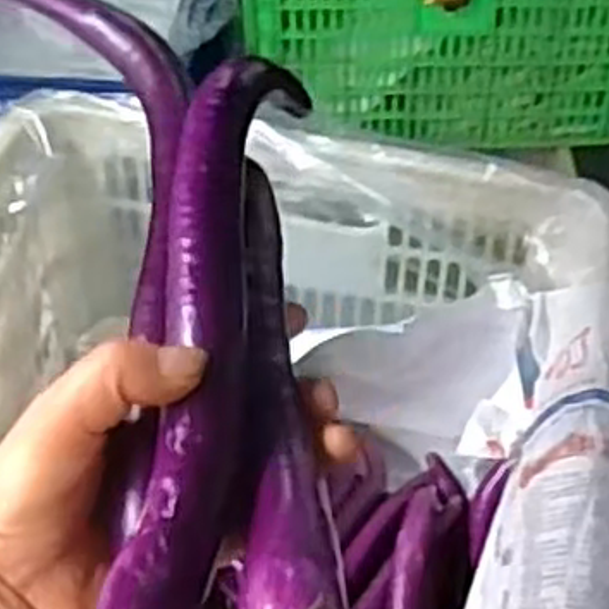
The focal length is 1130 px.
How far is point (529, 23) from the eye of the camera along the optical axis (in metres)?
1.633

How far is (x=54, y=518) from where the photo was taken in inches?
13.21

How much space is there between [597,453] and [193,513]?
312 millimetres

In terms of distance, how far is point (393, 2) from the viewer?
1.662m

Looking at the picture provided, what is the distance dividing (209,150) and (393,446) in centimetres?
53.7

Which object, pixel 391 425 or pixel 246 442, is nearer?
pixel 246 442

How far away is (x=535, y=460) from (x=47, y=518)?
0.350m

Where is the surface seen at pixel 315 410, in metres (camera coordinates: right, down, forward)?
(0.004, 0.034, 0.361)

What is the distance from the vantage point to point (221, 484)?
32.9 centimetres

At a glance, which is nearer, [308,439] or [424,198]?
[308,439]

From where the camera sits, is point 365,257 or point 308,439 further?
point 365,257

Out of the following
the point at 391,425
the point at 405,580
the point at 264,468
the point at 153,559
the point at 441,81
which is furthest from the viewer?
the point at 441,81

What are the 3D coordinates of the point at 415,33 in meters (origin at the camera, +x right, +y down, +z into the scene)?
(0.161, -0.391, 1.656)

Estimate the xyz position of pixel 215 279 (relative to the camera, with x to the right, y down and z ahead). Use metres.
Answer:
(-0.028, -0.008, 0.364)

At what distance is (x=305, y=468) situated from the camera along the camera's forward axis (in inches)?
13.60

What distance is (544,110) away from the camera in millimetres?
1725

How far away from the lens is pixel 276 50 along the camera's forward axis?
163.5 centimetres

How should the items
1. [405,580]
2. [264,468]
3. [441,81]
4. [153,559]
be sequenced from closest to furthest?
1. [153,559]
2. [264,468]
3. [405,580]
4. [441,81]

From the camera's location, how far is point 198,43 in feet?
5.747

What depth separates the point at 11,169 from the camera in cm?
75.2

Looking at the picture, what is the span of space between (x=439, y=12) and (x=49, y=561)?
140.3 cm

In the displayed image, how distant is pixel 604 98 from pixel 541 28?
15.6 cm

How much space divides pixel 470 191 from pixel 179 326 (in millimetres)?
430
